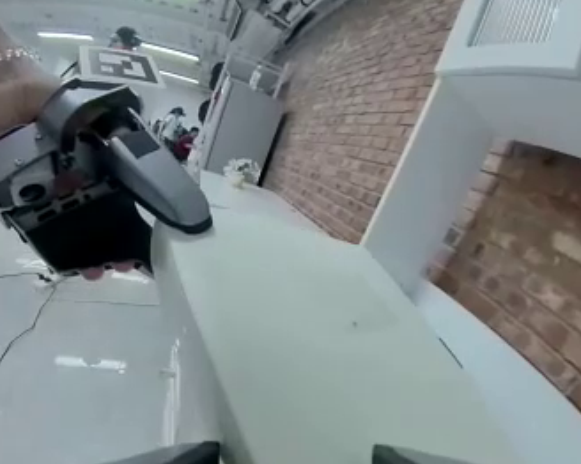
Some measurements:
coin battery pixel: not in view
closer: pixel x=511, y=160 or pixel x=463, y=92: pixel x=463, y=92
pixel of the board: x=305, y=342
3D dist pixel x=503, y=363 to pixel x=243, y=275: 57.0 cm
